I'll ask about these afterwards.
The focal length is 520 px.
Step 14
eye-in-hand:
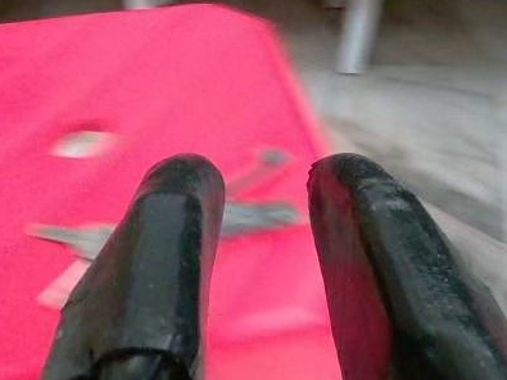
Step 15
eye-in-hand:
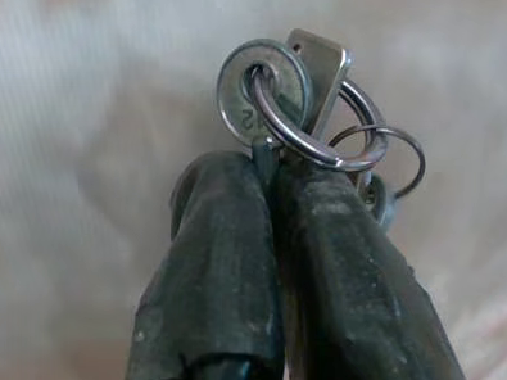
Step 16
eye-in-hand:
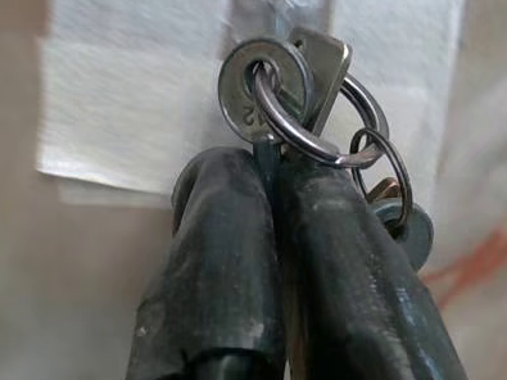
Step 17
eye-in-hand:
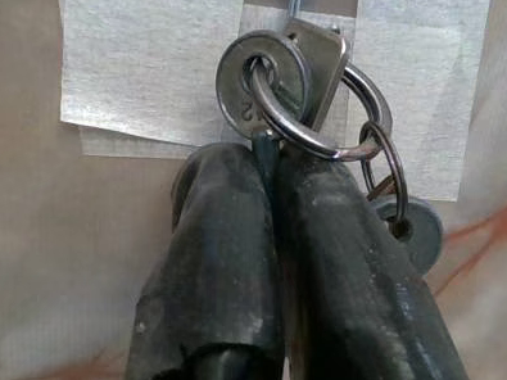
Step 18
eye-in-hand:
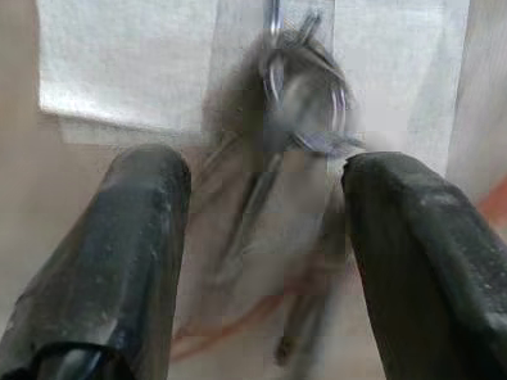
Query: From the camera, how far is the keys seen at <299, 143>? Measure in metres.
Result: 0.112 m
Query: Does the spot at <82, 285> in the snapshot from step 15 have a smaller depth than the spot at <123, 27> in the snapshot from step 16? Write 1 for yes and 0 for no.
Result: 0
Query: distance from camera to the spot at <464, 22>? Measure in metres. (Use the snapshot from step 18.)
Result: 0.117 m
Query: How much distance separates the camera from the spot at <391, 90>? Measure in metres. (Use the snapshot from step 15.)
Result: 0.110 m
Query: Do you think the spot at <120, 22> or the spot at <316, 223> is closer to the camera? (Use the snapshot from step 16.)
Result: The spot at <316, 223>
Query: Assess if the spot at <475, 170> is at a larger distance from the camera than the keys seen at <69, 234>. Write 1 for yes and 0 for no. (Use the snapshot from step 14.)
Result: 1
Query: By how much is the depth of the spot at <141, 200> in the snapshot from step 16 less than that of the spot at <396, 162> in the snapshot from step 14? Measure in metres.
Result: 0.775 m
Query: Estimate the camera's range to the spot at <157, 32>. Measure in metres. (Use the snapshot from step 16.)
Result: 0.101 m
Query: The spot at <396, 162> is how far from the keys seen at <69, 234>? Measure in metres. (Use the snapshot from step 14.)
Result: 0.716 m
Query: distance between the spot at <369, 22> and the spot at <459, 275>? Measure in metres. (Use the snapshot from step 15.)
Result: 0.093 m
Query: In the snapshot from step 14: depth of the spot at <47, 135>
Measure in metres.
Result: 0.301 m
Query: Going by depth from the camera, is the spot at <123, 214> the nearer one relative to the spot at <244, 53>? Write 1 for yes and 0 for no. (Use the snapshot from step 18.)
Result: 1
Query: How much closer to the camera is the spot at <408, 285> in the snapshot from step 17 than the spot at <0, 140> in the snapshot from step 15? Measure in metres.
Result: 0.035 m
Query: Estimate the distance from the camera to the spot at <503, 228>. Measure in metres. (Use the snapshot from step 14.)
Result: 0.811 m
